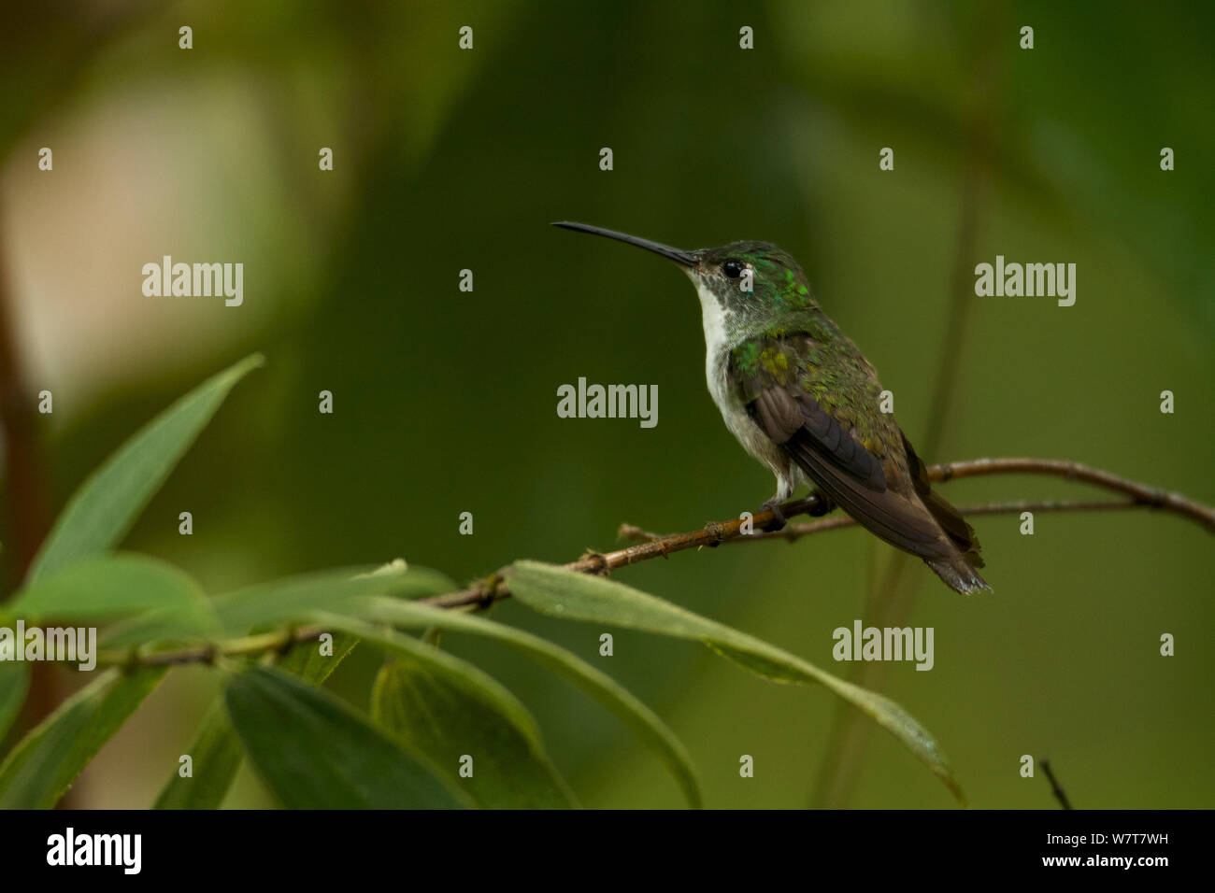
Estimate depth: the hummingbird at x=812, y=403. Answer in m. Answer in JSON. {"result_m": 0.273}
